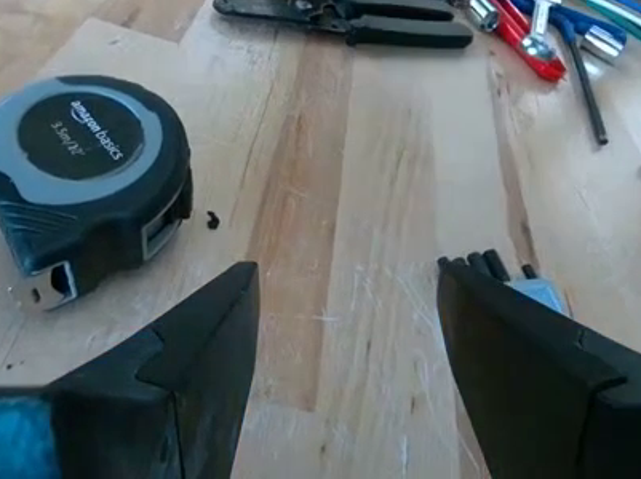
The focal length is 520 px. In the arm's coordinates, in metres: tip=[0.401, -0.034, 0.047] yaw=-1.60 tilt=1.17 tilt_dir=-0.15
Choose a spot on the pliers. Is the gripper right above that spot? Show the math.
Pliers: pixel (374, 16)
Going straight down, the gripper lands at: (294, 399)
Offset right in the image ≈ 0.039 m
Offset up in the image ≈ 0.224 m
Image right, in the arm's axes = (cos(yaw), sin(yaw)) = (cos(-1.60), sin(-1.60)) = (-0.029, -1.000)
Image up, in the arm's axes = (-sin(yaw), cos(yaw)) = (1.000, -0.029)
Move = offset right × image right + offset up × image up = 0.039 × (-0.029, -1.000) + 0.224 × (1.000, -0.029) = (0.223, -0.045) m
New position = tip + move = (0.401, -0.034) + (0.223, -0.045) = (0.624, -0.079) m
Distance to move = √(0.223² + (-0.045)²) = 0.227 m
Lined up (within 0.02 m)? 0.227 ≥ 0.02, so no
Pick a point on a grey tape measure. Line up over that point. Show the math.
Grey tape measure: pixel (75, 149)
Going straight down, the gripper lands at: (294, 399)
Offset right in the image ≈ -0.072 m
Offset up in the image ≈ 0.048 m
Image right, in the arm's axes = (cos(yaw), sin(yaw)) = (cos(-1.60), sin(-1.60)) = (-0.029, -1.000)
Image up, in the arm's axes = (-sin(yaw), cos(yaw)) = (1.000, -0.029)
Move = offset right × image right + offset up × image up = -0.072 × (-0.029, -1.000) + 0.048 × (1.000, -0.029) = (0.050, 0.071) m
New position = tip + move = (0.401, -0.034) + (0.050, 0.071) = (0.451, 0.037) m
Distance to move = √(0.050² + 0.071²) = 0.087 m
Lined up to begin with (within 0.02 m)? 0.087 ≥ 0.02, so no
